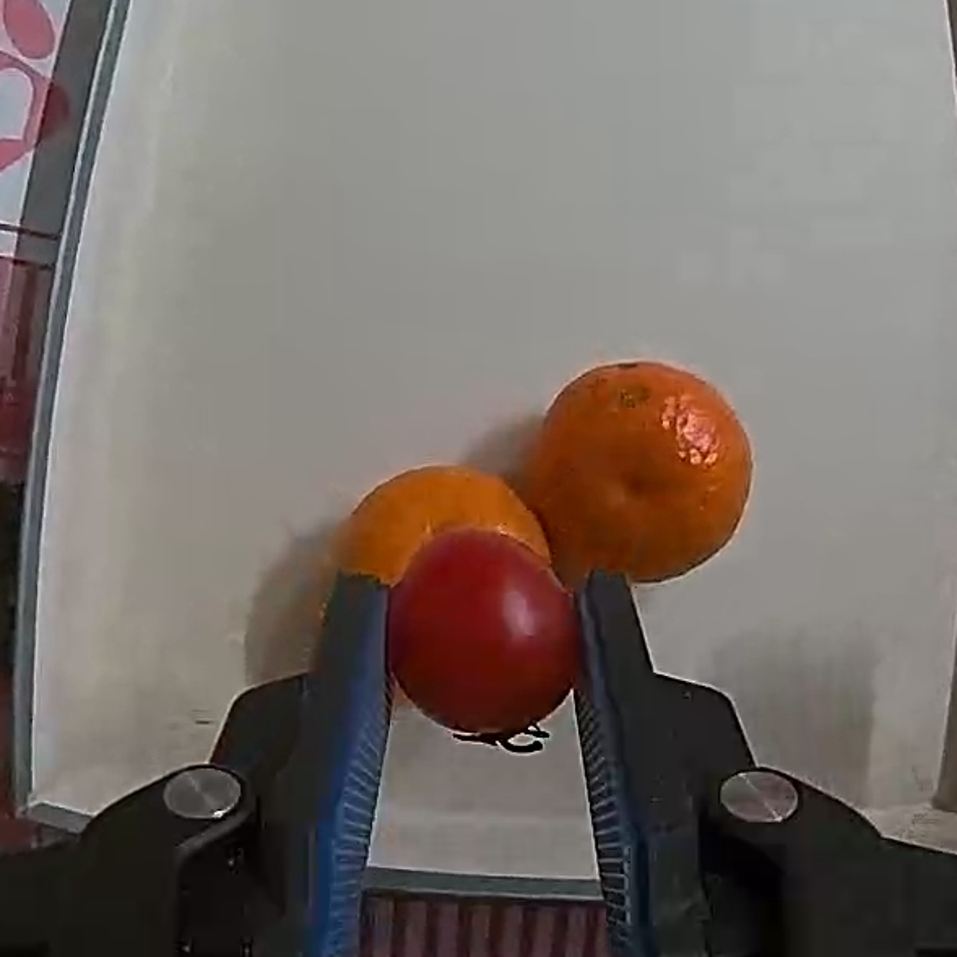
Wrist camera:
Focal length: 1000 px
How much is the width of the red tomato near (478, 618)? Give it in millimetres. 24
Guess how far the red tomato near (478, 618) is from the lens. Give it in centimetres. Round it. 11
